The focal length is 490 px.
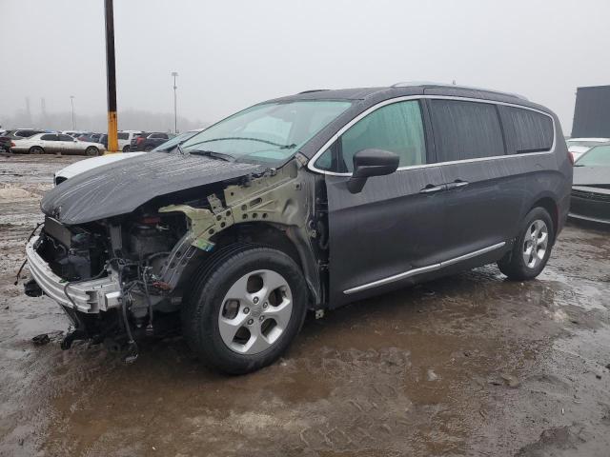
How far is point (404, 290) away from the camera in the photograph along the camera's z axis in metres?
4.57

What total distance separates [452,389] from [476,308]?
1478 mm

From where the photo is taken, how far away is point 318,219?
315 cm

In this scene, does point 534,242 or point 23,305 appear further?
point 534,242

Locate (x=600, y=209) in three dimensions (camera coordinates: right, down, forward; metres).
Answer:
(4.61, -0.29, 7.63)

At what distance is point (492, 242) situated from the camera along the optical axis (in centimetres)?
435

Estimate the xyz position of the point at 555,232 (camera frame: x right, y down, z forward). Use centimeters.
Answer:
(260, 4, 511)

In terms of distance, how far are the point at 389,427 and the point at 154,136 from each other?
28529 mm

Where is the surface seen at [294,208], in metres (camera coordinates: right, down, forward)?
(-0.06, -0.12, 3.04)

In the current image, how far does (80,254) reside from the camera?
2771 millimetres

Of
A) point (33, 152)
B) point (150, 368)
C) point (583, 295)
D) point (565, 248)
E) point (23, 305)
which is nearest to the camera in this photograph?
point (150, 368)

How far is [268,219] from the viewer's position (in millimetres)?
2936

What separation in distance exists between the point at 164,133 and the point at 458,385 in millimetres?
29568

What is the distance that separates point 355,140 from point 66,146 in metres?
26.5

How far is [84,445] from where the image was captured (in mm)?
2311

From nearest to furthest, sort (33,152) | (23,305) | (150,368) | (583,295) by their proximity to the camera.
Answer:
1. (150,368)
2. (23,305)
3. (583,295)
4. (33,152)

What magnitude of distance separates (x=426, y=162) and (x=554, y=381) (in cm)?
172

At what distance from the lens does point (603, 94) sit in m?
25.5

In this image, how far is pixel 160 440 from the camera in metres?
2.36

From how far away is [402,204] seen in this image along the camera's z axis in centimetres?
349

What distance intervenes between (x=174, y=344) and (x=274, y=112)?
194 cm

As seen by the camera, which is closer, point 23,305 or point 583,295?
point 23,305
